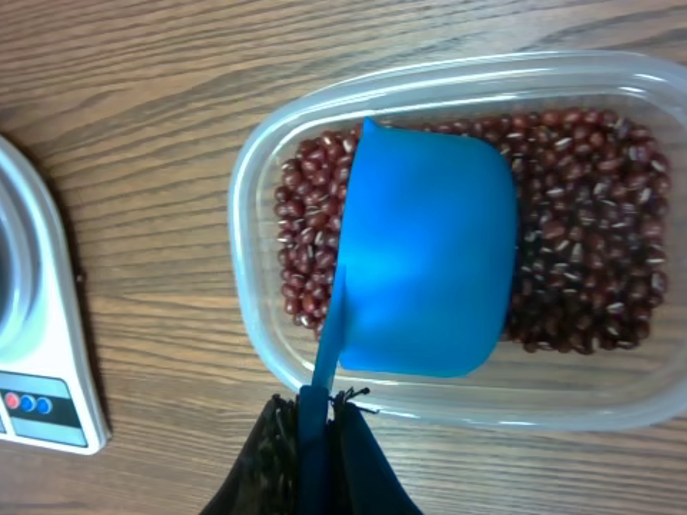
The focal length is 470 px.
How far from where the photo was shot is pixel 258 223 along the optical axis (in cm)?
17.1

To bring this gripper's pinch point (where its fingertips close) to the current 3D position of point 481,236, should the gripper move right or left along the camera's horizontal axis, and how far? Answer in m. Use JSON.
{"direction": "right", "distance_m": 0.040}

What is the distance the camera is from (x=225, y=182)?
24.5 cm

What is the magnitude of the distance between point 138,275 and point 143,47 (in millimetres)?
128

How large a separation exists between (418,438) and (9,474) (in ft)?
1.08

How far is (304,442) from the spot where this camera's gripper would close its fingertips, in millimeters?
23

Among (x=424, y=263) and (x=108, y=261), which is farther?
(x=108, y=261)

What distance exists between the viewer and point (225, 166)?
24.3cm

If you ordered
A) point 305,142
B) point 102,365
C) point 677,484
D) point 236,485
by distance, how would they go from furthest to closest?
point 102,365 → point 677,484 → point 305,142 → point 236,485

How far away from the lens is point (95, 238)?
0.907 feet

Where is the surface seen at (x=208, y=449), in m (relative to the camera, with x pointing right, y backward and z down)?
(-0.086, -0.291, 0.122)

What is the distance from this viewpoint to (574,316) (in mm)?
173

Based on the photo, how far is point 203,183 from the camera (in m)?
0.25

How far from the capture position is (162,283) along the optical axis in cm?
27.1

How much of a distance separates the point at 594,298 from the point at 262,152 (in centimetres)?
12.8

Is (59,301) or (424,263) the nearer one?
(424,263)

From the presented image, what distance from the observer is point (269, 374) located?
0.27 metres

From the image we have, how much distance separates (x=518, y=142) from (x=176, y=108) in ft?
0.56

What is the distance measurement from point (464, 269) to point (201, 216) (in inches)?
6.85

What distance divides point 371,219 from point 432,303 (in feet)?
0.09

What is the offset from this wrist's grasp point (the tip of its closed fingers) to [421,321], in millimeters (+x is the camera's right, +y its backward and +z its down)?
(24, -25, -18)

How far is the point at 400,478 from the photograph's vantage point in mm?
258

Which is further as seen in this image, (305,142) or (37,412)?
(37,412)

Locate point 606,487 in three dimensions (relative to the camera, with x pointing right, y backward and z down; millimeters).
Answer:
(127, -229, 111)

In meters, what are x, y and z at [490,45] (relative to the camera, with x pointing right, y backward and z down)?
(0.062, -0.197, -0.090)

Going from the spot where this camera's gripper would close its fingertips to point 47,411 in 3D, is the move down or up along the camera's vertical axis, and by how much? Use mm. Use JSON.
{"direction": "down", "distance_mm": 67}

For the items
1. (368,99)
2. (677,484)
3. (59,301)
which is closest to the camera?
(368,99)
